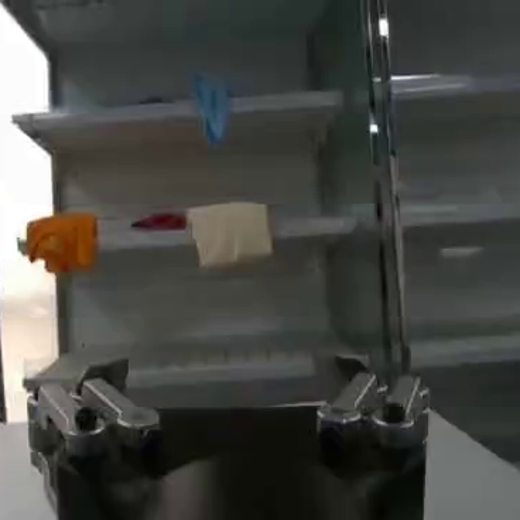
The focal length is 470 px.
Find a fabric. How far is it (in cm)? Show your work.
Position in the image: (231, 228)
Edges: (194, 238), (268, 228)
Span in the image = sqrt((268 - 194)**2 + (238 - 228)**2) = 75 px
True span ~ 19.2 cm
Distance = focal length * true span / span in the image = 470 * 19.2 / 75 = 120.3 cm
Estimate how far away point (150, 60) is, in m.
1.638
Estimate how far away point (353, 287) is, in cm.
130.1
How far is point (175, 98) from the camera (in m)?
1.637
